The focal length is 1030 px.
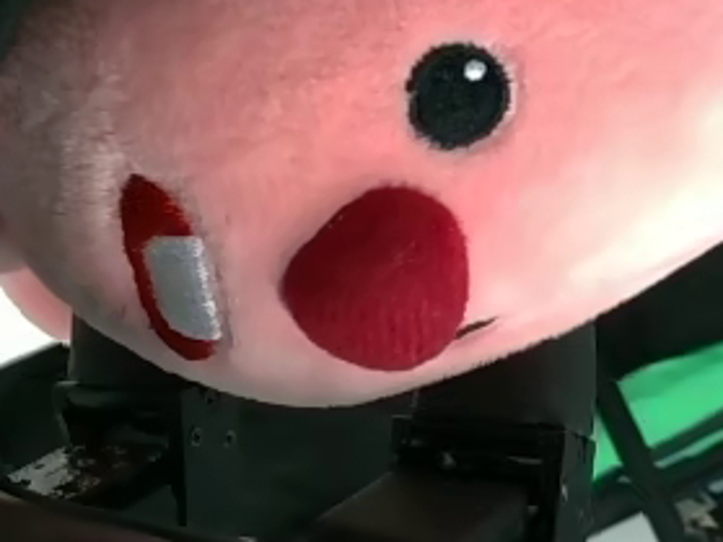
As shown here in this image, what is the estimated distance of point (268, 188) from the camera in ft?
0.260

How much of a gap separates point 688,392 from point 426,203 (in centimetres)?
80.6

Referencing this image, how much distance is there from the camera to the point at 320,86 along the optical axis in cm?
7.8

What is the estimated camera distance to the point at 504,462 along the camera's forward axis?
121 millimetres

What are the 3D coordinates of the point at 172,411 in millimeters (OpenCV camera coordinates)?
(-24, 18, 132)

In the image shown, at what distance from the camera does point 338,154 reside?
7.9 cm

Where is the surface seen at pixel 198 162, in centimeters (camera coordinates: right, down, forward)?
(-1.2, -0.8, 7.9)

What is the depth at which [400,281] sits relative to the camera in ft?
0.264

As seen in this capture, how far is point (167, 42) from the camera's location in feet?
0.258

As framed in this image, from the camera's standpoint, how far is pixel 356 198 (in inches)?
3.16

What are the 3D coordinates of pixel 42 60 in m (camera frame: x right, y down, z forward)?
(-0.025, -0.016, 0.083)

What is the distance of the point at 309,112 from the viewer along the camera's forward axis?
78 millimetres

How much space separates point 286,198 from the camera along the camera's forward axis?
0.080 metres
